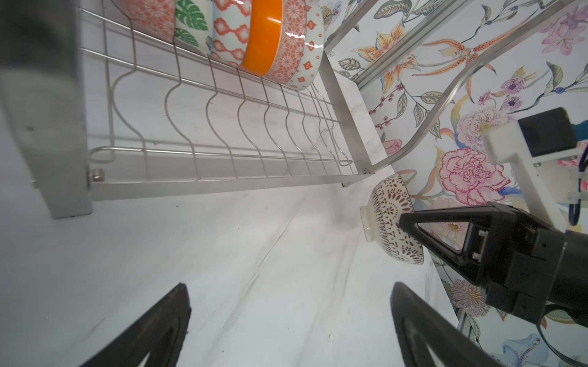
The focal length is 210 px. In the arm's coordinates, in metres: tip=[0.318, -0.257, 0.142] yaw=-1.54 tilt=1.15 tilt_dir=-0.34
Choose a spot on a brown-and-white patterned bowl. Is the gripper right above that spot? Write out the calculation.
Brown-and-white patterned bowl: at (390, 203)
Spot straight below the gripper: (194, 306)
Gap right in the picture ≈ 0.170 m
Gap up in the picture ≈ 0.100 m
Picture right, in the arm's axes = (cos(yaw), sin(yaw)) = (cos(-1.54), sin(-1.54)) = (0.031, -1.000)
Picture up, in the arm's axes = (-sin(yaw), cos(yaw)) = (1.000, 0.031)
Move = gap right × picture right + gap up × picture up = 0.170 × (0.031, -1.000) + 0.100 × (1.000, 0.031) = (0.105, -0.167) m
Target = tip + move = (0.318, -0.257) + (0.105, -0.167) = (0.423, -0.424) m
Length of the move = √(0.105² + (-0.167)²) = 0.197 m
Lined up (within 0.02 m)? 0.197 ≥ 0.02, so no
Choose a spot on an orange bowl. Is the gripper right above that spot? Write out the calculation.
Orange bowl: at (264, 33)
Spot straight below the gripper: (194, 306)
Gap right in the picture ≈ -0.015 m, after correcting for the viewing angle (in raw pixels, the point is right of the landing spot)
Gap up in the picture ≈ 0.246 m
Picture right, in the arm's axes = (cos(yaw), sin(yaw)) = (cos(-1.54), sin(-1.54)) = (0.031, -1.000)
Picture up, in the arm's axes = (-sin(yaw), cos(yaw)) = (1.000, 0.031)
Move = gap right × picture right + gap up × picture up = -0.015 × (0.031, -1.000) + 0.246 × (1.000, 0.031) = (0.246, 0.023) m
Target = tip + move = (0.318, -0.257) + (0.246, 0.023) = (0.564, -0.234) m
Length of the move = √(0.246² + 0.023²) = 0.247 m
Lined up (within 0.02 m)? 0.247 ≥ 0.02, so no
